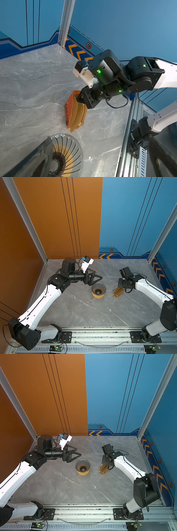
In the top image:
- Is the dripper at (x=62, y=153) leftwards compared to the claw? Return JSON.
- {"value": true}
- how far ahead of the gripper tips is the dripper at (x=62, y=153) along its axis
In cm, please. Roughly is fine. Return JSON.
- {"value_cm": 11}
